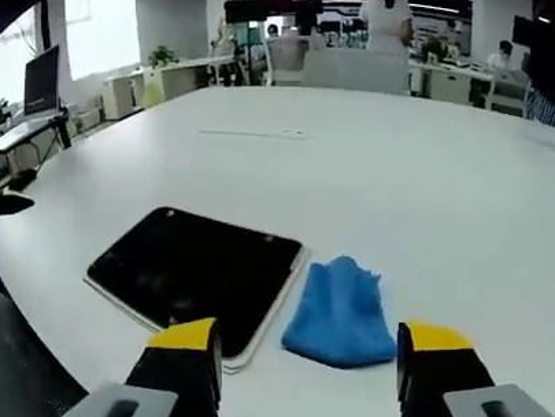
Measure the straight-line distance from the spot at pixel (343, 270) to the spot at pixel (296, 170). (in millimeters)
258 millimeters
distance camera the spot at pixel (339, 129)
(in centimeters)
64.4 centimeters
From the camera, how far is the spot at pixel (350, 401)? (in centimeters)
16.8 centimeters
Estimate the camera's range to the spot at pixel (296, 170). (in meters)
0.473 meters
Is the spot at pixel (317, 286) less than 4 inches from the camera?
no
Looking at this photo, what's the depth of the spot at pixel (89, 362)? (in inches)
7.6 inches
